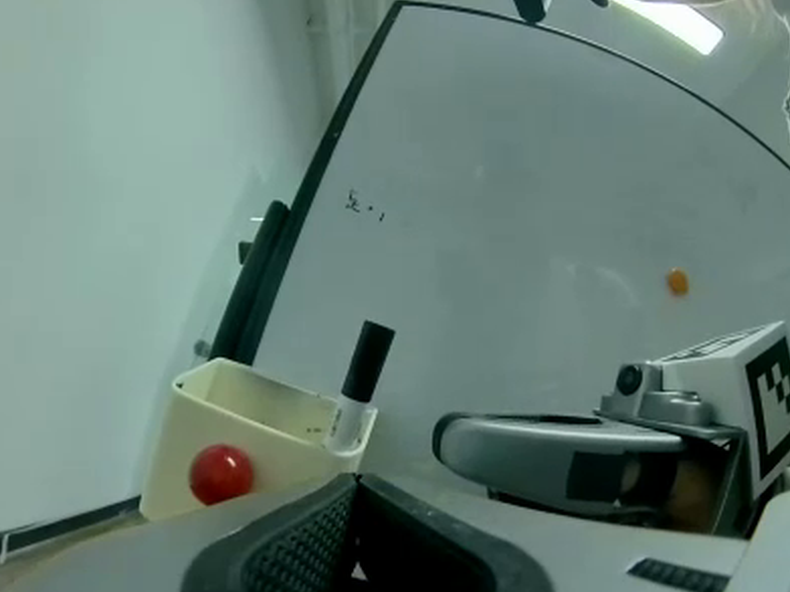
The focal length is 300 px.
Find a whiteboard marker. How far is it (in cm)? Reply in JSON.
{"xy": [364, 386], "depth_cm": 16.0}
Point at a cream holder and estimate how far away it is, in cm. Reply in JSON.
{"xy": [243, 423], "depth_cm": 15.3}
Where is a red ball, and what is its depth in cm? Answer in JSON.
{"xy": [223, 475], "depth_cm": 13.1}
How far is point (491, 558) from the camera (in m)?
0.055
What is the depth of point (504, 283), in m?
0.279
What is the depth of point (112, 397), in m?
1.156
